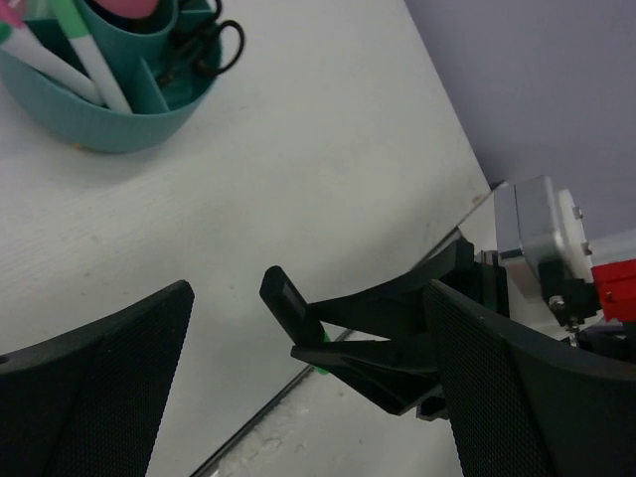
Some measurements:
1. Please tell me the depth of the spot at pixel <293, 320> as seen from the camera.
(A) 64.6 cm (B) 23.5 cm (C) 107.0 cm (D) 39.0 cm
(B)
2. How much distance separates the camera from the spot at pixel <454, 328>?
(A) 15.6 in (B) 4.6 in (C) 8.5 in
(B)
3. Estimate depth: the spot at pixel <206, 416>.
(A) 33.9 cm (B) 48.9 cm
(A)
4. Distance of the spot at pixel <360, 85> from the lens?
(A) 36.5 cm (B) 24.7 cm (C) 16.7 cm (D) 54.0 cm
(D)
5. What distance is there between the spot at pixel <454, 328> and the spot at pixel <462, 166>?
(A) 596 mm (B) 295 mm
(A)
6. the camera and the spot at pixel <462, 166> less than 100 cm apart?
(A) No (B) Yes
(B)
